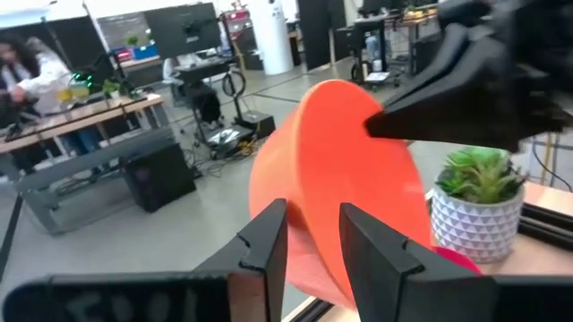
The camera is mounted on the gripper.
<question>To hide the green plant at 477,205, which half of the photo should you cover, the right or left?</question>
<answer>Right</answer>
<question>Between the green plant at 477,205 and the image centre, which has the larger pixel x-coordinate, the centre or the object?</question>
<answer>The object</answer>
